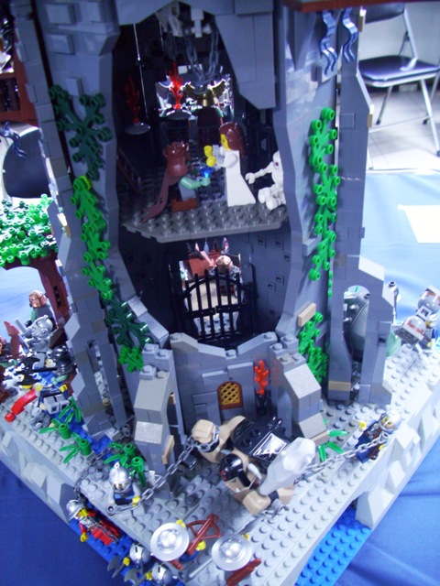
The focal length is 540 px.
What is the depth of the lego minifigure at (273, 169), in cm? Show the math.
Edges: (277, 150), (269, 210)
Real size ≈ 3.4 cm
Size in pixels = √((277 - 269)² + (210 - 150)²) = 61 px
Depth = focal length × real size / size in pixels = 540 × 3.4 / 61 = 30.1 cm
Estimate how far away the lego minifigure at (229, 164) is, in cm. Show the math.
Edges: (223, 124), (240, 206)
Real size ≈ 4.7 cm
Size in pixels = √((240 - 223)² + (206 - 124)²) = 84 px
Depth = focal length × real size / size in pixels = 540 × 4.7 / 84 = 30.2 cm
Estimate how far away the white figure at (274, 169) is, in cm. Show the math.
Edges: (278, 150), (270, 210)
Real size ≈ 3.4 cm
Size in pixels = √((278 - 270)² + (210 - 150)²) = 61 px
Depth = focal length × real size / size in pixels = 540 × 3.4 / 61 = 30.1 cm
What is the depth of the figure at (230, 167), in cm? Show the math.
Edges: (223, 124), (240, 206)
Real size ≈ 4.7 cm
Size in pixels = √((240 - 223)² + (206 - 124)²) = 84 px
Depth = focal length × real size / size in pixels = 540 × 4.7 / 84 = 30.2 cm
